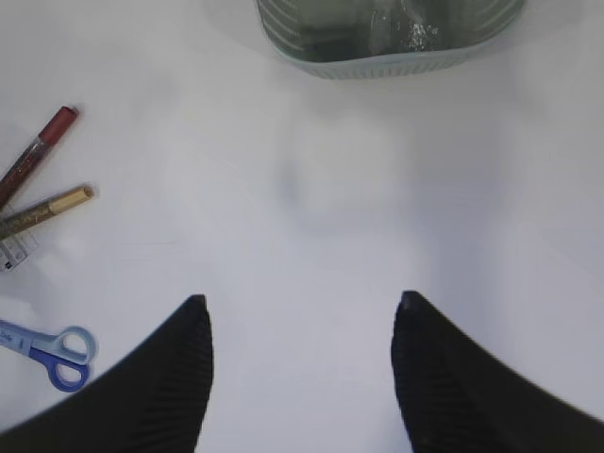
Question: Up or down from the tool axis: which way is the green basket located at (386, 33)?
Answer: Up

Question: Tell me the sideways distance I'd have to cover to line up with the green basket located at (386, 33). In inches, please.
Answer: Right 2.7 inches

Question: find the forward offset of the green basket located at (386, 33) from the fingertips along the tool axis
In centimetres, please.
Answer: About 25.9 centimetres

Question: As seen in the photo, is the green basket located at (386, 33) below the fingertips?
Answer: No

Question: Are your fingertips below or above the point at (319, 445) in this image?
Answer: Above

